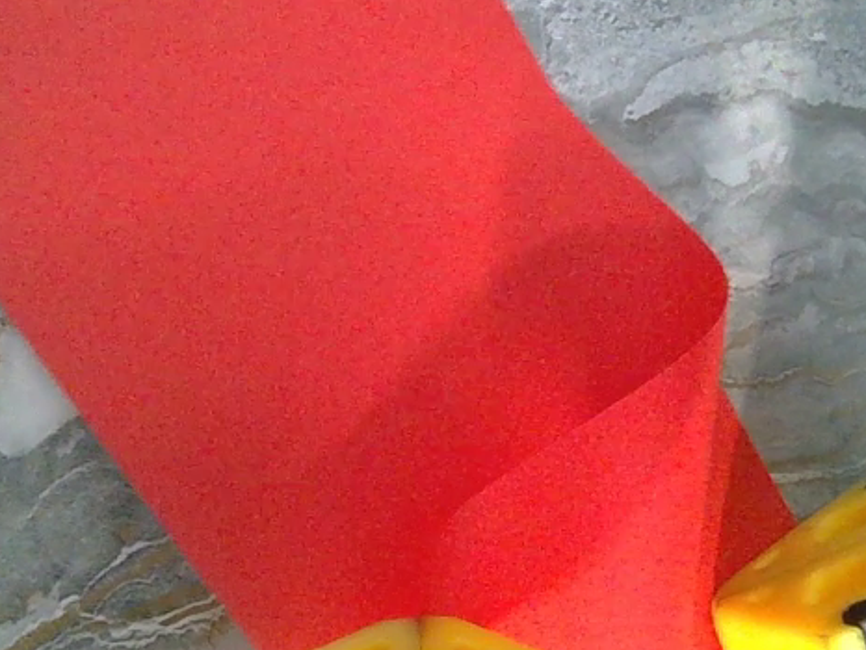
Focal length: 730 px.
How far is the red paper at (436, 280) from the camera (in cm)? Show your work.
Real span ≈ 10.0 cm
Opposite edges: (146, 496), (607, 154)
Span in pixels = √((607 - 146)² + (496 - 154)²) = 574 px
Depth = focal length × real span / span in pixels = 730 × 10.0 / 574 = 12.7 cm
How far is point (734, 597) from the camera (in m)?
0.130
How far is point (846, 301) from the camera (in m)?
0.150
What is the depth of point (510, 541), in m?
0.126
